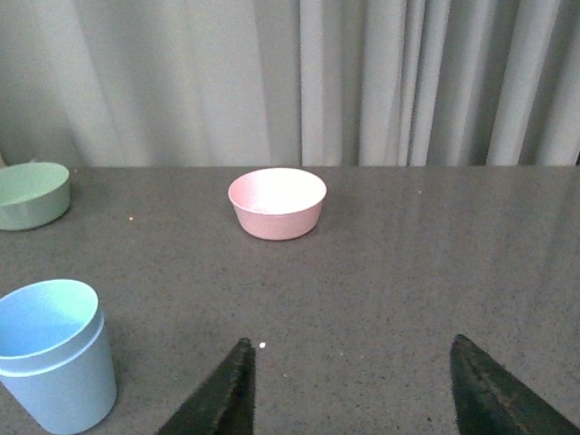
Which is closer to the camera if you compare the point at <538, 275> and the point at <197, 139>? The point at <538, 275>.
Which of these is closer to the viewer: the point at <483, 160> or the point at <180, 202>? The point at <180, 202>.
distance camera the point at <85, 30> Around 25.2 inches.
Between the point at <465, 90> and the point at <173, 272>, which is further from where the shot was taken? The point at <465, 90>.
how far is the point at <538, 275> from the point at <85, 30> in real life Around 25.2 inches.
What's the spatial distance between the point at <483, 160> and the point at <180, 202>? Around 19.4 inches.
